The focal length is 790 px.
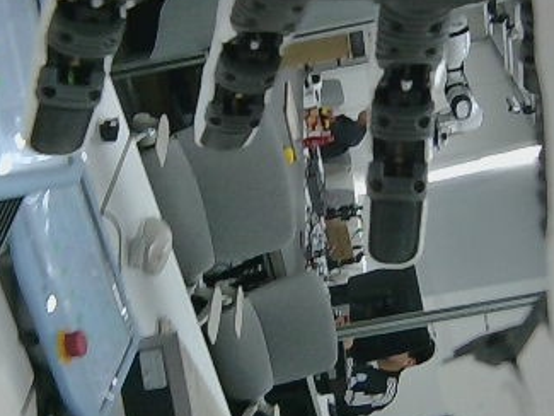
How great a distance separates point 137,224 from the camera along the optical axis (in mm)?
1074

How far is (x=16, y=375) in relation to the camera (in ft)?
2.248

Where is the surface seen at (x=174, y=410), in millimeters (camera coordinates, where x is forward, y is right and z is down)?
(907, -115, 229)

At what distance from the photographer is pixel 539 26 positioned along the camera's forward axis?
3.04 inches

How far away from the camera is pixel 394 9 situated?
195 millimetres

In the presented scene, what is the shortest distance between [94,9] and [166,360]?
2.542 ft

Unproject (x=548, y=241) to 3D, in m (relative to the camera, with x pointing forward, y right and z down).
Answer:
(0.085, 0.030, 0.004)

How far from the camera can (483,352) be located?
0.104 m

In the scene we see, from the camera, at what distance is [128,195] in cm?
106.0

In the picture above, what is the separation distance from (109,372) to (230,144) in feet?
2.087

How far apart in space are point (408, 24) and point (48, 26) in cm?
8.7

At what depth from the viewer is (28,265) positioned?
697mm

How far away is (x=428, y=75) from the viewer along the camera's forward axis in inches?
8.14

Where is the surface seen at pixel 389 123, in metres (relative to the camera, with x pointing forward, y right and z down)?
(0.216, 0.031, -0.023)

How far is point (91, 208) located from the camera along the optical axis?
2.821 feet

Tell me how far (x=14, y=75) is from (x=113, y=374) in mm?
340

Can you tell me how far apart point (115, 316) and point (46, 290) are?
17.4 cm
